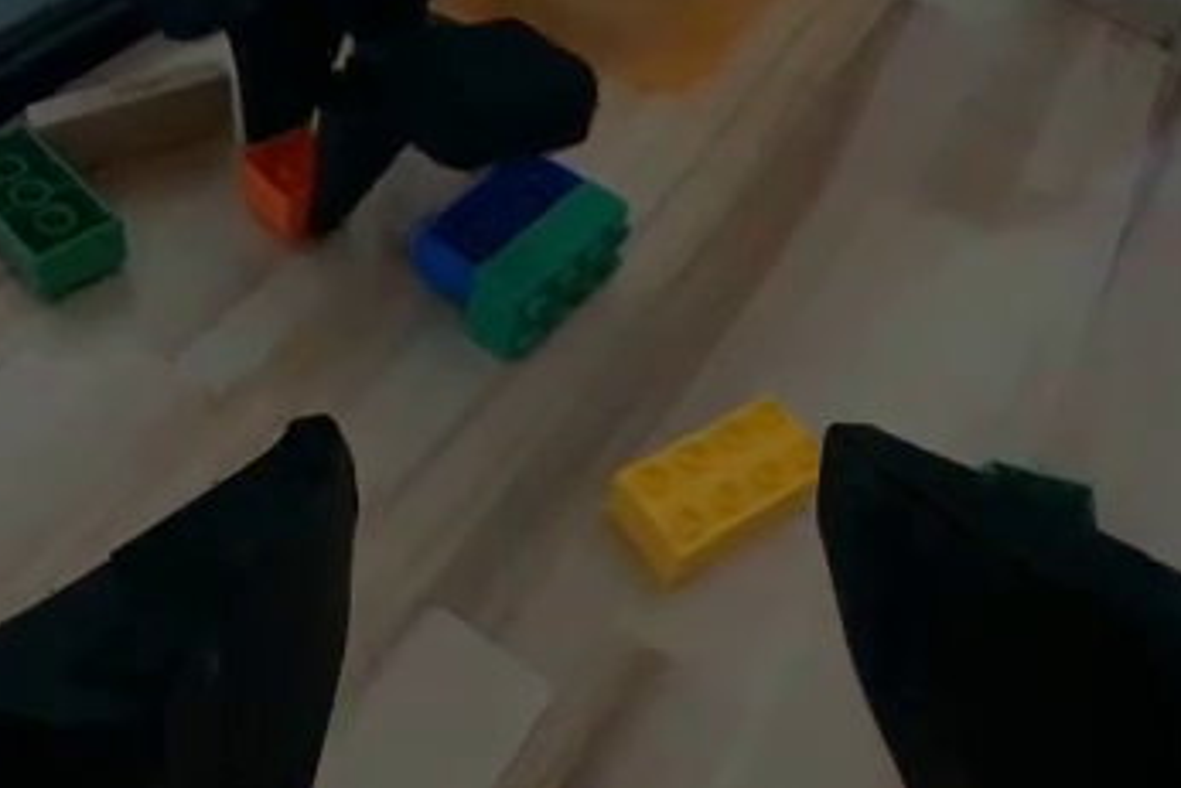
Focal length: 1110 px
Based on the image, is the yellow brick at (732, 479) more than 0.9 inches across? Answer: Yes.
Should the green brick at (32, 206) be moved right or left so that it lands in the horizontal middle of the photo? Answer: Right.
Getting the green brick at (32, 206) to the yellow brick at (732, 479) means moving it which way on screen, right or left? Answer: Right.
